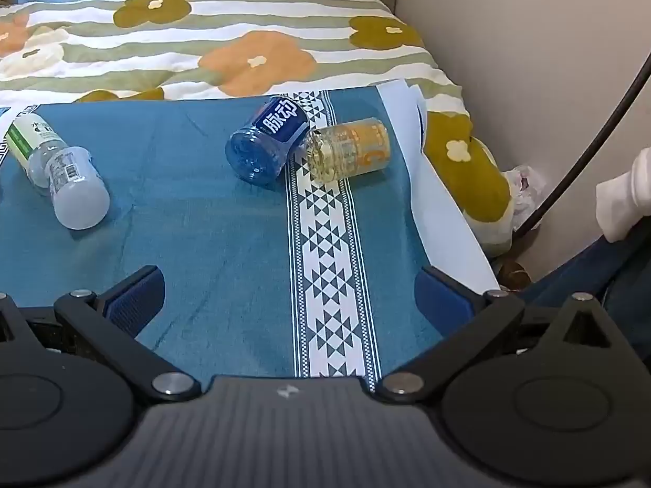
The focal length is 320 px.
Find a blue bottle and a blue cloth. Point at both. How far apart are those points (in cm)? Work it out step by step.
Blue bottle: at (259, 148), depth ≈ 28.9 cm
Blue cloth: at (235, 314), depth ≈ 23.7 cm
Gap across the image ≈ 13.5 cm
Depth gap = 28.9 - 23.7 = 5.2 cm
Total distance = √(gap across the image² + depth gap²) = √(13.5² + 5.2²) = 14.5 cm
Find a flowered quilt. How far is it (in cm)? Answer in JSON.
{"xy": [221, 40], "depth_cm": 57.2}
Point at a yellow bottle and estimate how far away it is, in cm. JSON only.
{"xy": [340, 151], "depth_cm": 30.3}
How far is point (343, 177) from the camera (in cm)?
31.3
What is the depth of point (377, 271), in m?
0.267
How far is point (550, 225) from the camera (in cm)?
46.7
